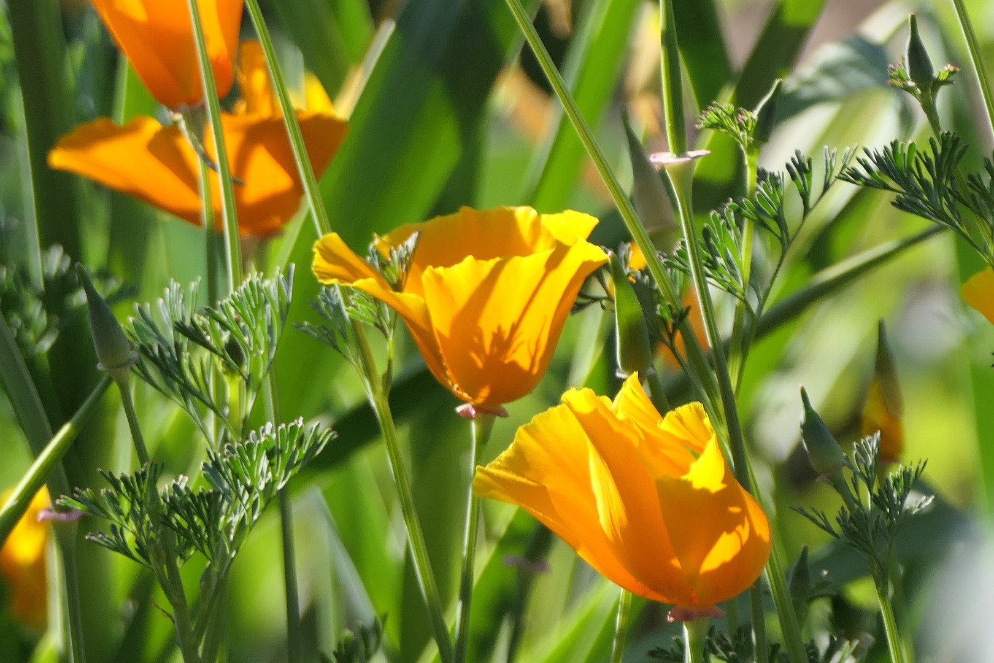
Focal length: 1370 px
approx. length of the yellow poppy flower near (x=177, y=162):
6cm.
front-most of the pointed green bud near (x=649, y=192), the yellow poppy flower near (x=177, y=162):
The pointed green bud.
d(the pointed green bud near (x=649, y=192), the yellow poppy flower near (x=177, y=162)):
10cm.
